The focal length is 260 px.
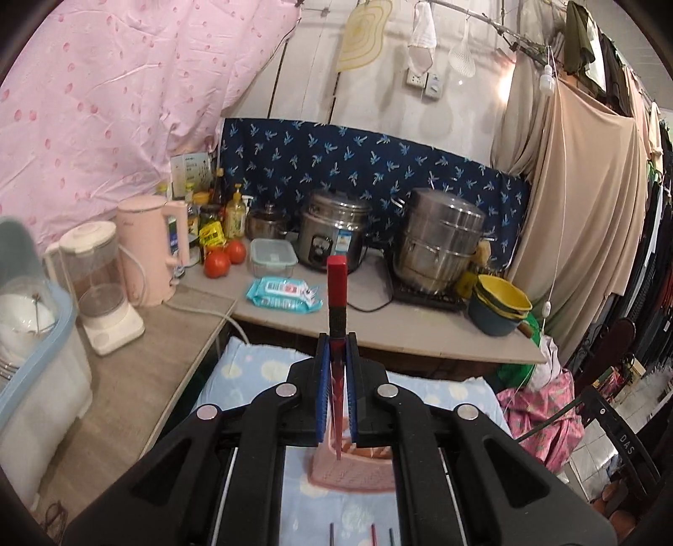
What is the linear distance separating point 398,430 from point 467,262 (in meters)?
0.877

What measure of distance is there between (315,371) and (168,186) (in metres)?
0.979

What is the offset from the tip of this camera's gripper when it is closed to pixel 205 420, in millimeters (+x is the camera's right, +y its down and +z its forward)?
(-39, 9, -71)

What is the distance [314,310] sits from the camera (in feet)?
2.298

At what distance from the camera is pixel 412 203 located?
31.36 inches

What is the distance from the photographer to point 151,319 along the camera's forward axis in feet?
1.564

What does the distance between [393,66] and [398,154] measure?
1.525ft

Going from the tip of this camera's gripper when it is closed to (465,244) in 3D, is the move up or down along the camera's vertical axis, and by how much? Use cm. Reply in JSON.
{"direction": "up", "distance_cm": 12.4}

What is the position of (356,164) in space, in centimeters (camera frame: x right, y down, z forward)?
(7.9, -44.9, 100.4)

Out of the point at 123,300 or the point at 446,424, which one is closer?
the point at 446,424

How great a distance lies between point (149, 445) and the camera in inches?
9.70

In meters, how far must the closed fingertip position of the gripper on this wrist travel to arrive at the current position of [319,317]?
0.568

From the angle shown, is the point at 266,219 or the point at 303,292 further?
the point at 266,219

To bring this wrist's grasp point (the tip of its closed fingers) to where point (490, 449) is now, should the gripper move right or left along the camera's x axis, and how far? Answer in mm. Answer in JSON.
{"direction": "right", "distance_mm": 42}

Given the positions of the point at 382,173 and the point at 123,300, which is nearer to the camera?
the point at 123,300

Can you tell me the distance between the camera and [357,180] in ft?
3.409

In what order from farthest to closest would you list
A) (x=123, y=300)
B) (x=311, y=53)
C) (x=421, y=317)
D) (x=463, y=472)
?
(x=311, y=53) > (x=421, y=317) > (x=123, y=300) > (x=463, y=472)

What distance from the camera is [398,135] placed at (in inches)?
40.92

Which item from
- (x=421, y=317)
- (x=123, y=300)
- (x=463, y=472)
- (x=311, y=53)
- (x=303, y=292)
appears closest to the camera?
(x=463, y=472)

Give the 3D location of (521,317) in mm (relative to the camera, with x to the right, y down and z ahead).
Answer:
(620, 151, 701)

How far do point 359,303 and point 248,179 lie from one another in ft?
2.524

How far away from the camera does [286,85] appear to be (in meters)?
0.949

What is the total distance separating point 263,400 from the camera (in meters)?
0.072

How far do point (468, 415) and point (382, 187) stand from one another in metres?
1.075

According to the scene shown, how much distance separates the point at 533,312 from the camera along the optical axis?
1140mm

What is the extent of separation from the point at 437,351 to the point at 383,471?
1.469ft

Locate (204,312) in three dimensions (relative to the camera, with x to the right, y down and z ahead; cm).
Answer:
(-31.5, 9.4, 55.2)
